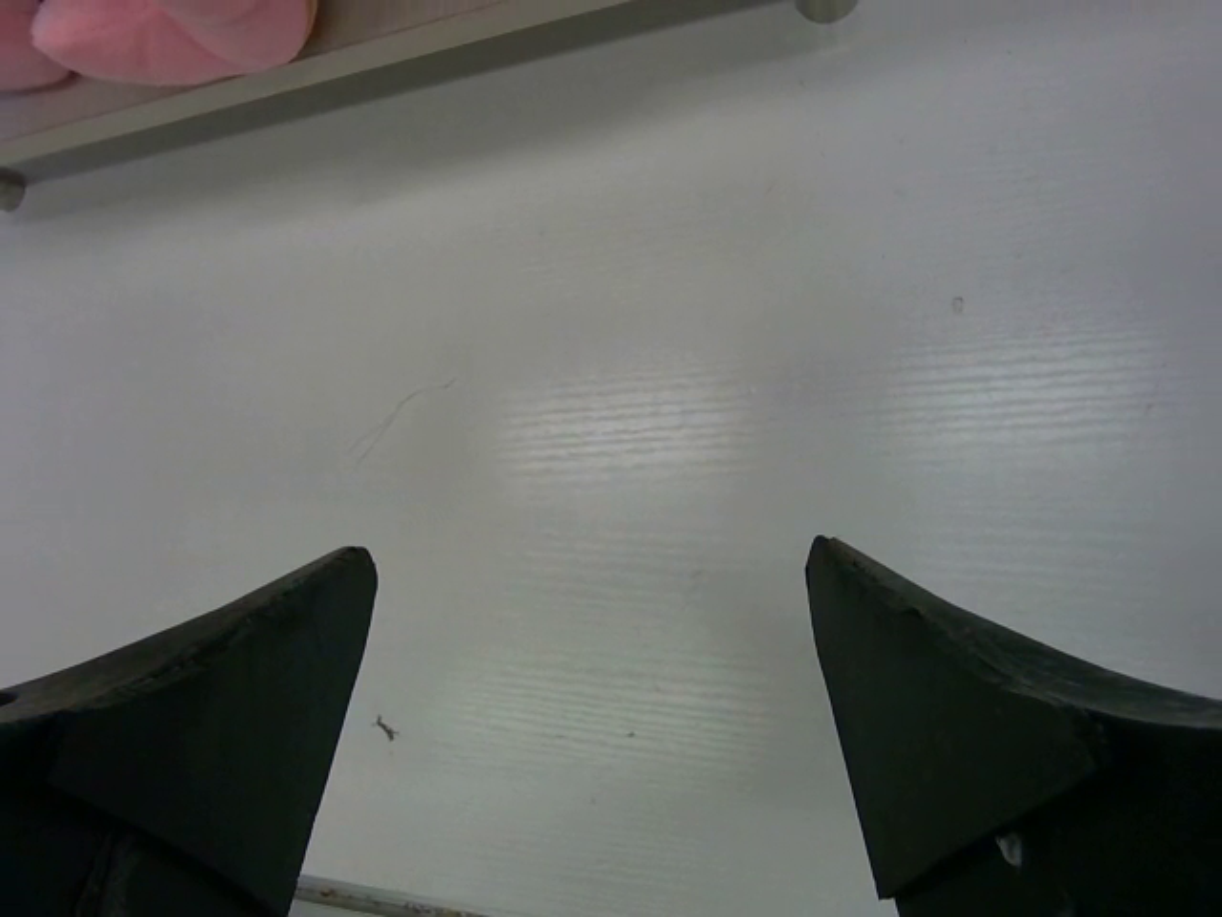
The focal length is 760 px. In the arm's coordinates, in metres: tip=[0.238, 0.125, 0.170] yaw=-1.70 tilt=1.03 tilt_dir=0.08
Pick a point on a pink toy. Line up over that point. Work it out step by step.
Pink toy: at (155, 42)
Spot straight below the gripper: (735, 555)
Offset right in the picture: about -0.163 m
Offset up in the picture: about 0.171 m
Picture right, in the arm's axes = (cos(yaw), sin(yaw)) = (cos(-1.70), sin(-1.70)) = (-0.129, -0.992)
Picture up, in the arm's axes = (-sin(yaw), cos(yaw)) = (0.992, -0.129)
Move = offset right * picture right + offset up * picture up = -0.163 * (-0.129, -0.992) + 0.171 * (0.992, -0.129) = (0.191, 0.140) m
Target = tip + move = (0.238, 0.125) + (0.191, 0.140) = (0.429, 0.265) m
Distance to move = sqrt(0.191^2 + 0.140^2) = 0.237 m
Lined up before the move (within 0.02 m)? 0.237 >= 0.02, so no
